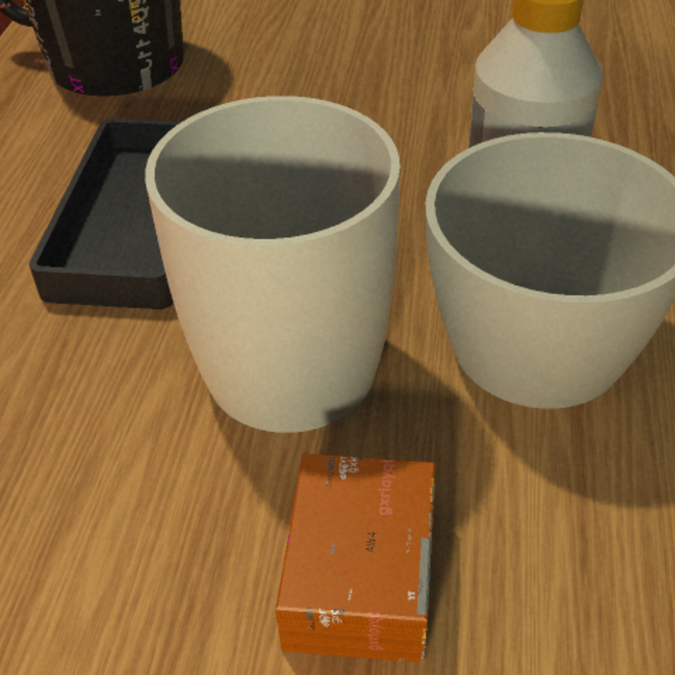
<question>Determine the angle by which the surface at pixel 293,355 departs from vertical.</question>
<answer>4°</answer>
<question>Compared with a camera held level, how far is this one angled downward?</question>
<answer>45°</answer>
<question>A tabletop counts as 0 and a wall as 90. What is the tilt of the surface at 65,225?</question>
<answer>89°</answer>
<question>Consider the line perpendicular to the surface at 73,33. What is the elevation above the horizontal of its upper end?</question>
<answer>4°</answer>
